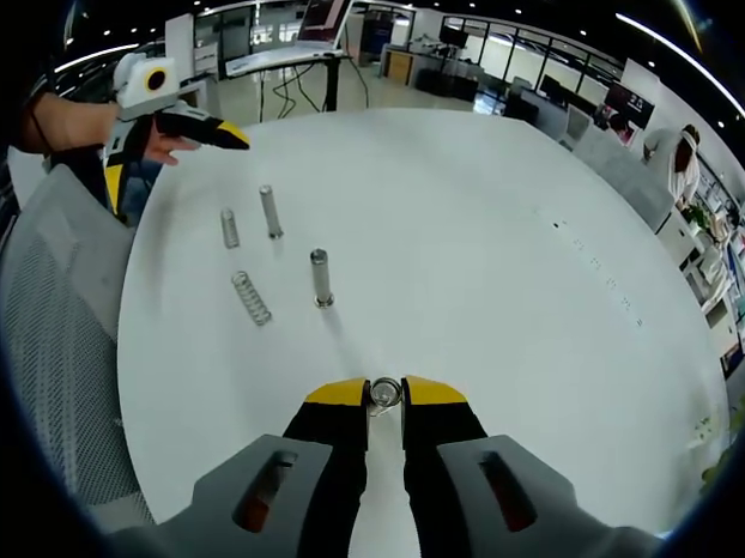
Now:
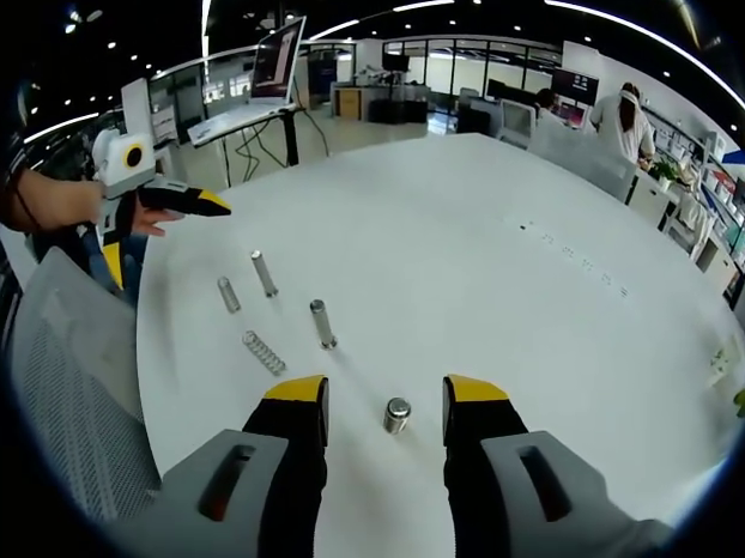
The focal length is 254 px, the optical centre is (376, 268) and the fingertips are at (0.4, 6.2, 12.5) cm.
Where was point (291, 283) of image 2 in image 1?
[298, 226]
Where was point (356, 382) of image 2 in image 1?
[344, 350]
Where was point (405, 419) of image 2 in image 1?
[389, 407]
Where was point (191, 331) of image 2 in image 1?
[182, 262]
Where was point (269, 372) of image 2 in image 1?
[251, 321]
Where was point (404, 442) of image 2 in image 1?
[380, 428]
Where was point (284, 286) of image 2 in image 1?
[289, 229]
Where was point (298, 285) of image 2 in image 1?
[306, 230]
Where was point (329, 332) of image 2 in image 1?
[327, 288]
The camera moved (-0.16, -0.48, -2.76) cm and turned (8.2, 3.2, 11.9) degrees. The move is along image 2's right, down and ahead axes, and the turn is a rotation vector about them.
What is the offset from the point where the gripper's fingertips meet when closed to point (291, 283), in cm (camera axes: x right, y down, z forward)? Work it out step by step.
Same point in image 1: (298, 226)
Lens distortion: small
Without the rotation = (298, 226) rotated by (-8.2, -3.2, -11.9) degrees = (280, 281)
Shift in x = 280 - 291 = -11 px
Pixels from centre = 280 - 376 = -96 px
Depth = (focal length · move right - pixels from centre · move ahead) / shift = (254 · (-0.16) - (-96) · (-2.76)) / (-11) = (-40.64 - 264.96) / (-11) = -305.6 / (-11) = 27.8 cm
Right of the camera ≈ -9.7 cm
Down from the camera ≈ 1.7 cm
Offset = (right, down, depth) - fingertips = (-9.7, 1.7, 27.8) - (0.4, 6.2, 12.5) = (-10.1, -4.5, 15.3) cm
Between the fingers? no
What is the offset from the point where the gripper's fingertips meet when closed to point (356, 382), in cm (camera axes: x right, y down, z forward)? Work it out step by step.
Same point in image 1: (344, 350)
Lens distortion: too large to triangulate
Depth ≈ 20.0 cm
Right of the camera ≈ -1.7 cm
Down from the camera ≈ 9.7 cm
Offset = (right, down, depth) - fingertips = (-1.7, 9.7, 20.0) - (0.4, 6.2, 12.5) = (-2.1, 3.5, 7.5) cm
Between the fingers? no
